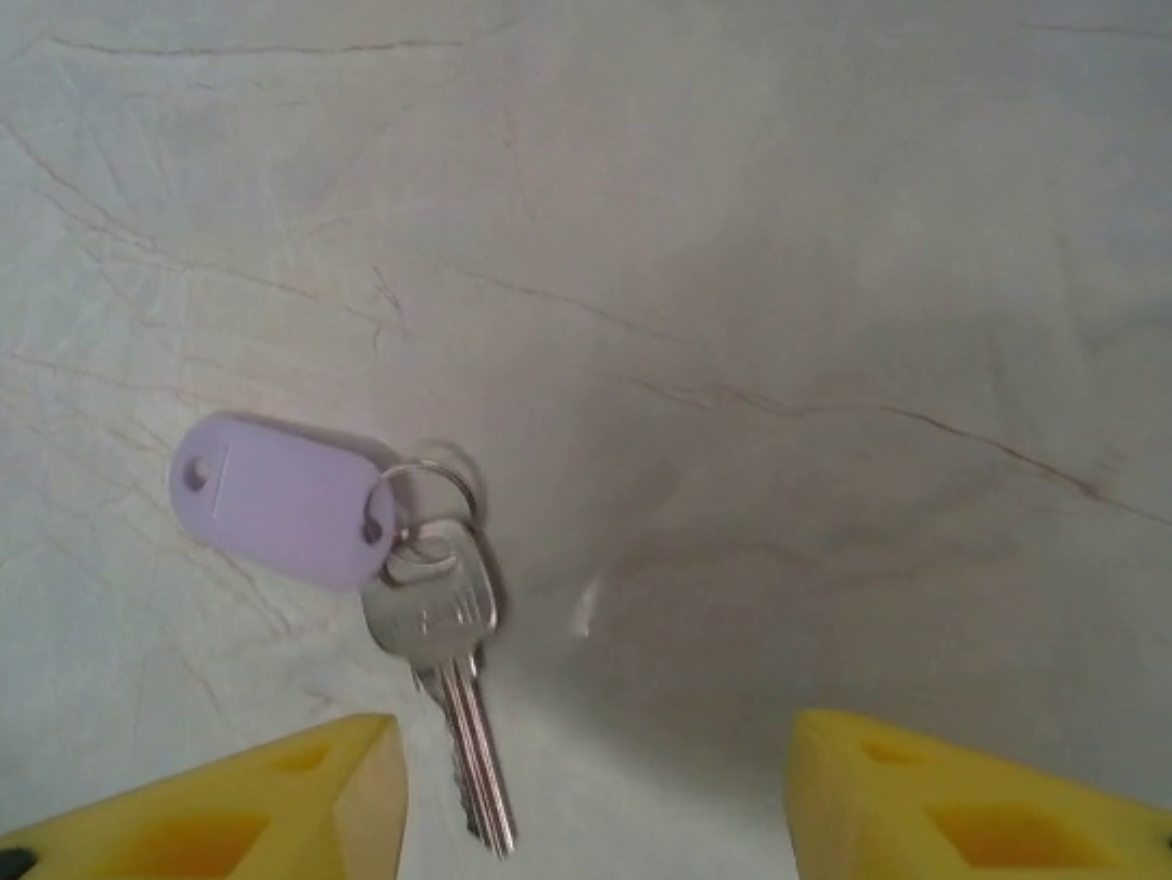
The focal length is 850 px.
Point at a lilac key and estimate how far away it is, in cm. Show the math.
Pixel: (269, 496)
Endpoints: (263, 563), (302, 437)
Apparent size = sqrt((302 - 263)**2 + (563 - 437)**2) = 132 px
Physical size ~ 2.3 cm
Distance from the camera = focal length * physical size / apparent size = 850 * 2.3 / 132 = 14.8 cm
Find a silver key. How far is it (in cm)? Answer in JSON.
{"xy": [431, 617], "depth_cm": 13.4}
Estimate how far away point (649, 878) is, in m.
0.123
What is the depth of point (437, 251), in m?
0.131
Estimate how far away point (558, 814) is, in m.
0.128
